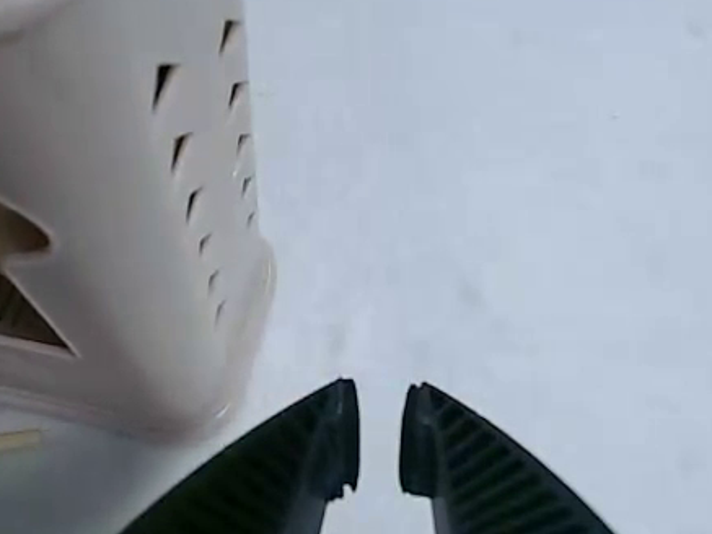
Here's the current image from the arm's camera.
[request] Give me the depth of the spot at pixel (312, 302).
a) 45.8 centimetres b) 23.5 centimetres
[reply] b
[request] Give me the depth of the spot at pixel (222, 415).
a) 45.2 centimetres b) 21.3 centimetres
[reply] b
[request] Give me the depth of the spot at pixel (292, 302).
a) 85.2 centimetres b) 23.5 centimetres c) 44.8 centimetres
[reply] b
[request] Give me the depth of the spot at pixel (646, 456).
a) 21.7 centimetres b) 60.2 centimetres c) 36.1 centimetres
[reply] a
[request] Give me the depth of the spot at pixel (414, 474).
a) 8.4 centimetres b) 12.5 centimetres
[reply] b
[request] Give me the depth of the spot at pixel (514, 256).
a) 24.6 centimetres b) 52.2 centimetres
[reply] a
